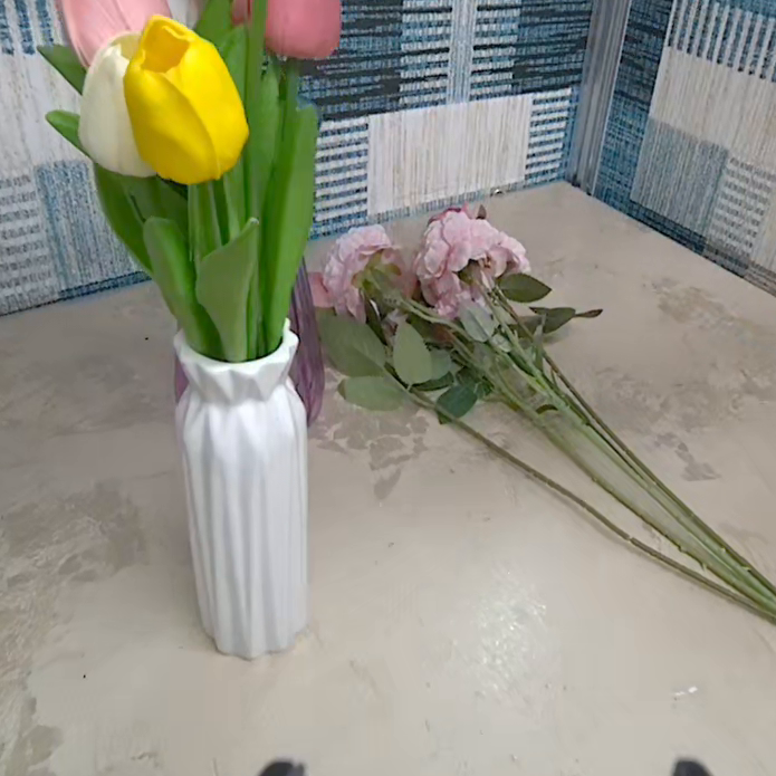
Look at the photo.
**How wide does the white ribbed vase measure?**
about 5 centimetres

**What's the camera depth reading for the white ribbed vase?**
about 35 centimetres

